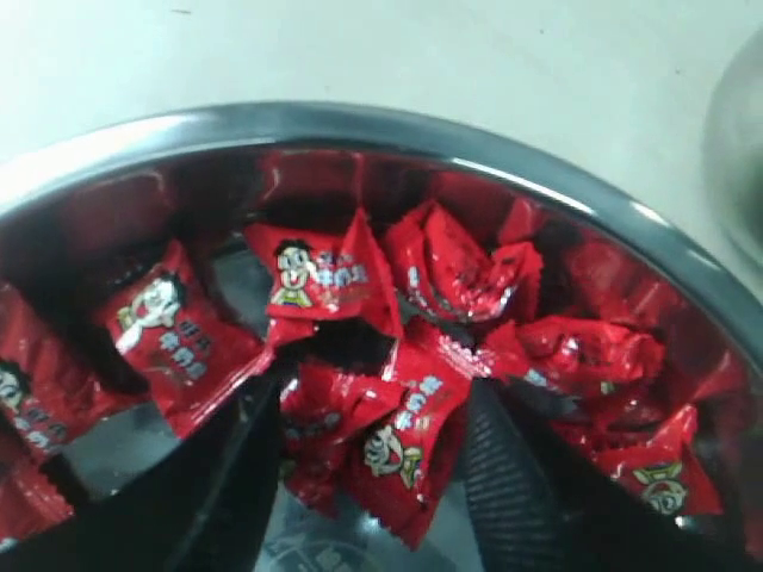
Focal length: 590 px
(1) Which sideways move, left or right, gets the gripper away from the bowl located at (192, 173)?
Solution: right
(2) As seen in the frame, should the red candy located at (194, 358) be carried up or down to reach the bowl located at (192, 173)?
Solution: up
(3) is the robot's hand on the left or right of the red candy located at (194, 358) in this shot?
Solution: right
